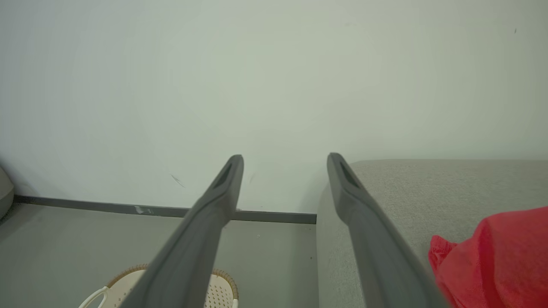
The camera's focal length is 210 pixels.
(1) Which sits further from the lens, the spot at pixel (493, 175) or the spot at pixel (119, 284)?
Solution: the spot at pixel (119, 284)
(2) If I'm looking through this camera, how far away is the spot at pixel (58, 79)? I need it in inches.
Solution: about 22.5 inches
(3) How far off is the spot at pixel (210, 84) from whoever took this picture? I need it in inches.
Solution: about 20.3 inches
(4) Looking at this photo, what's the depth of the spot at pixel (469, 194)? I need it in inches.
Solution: about 11.9 inches
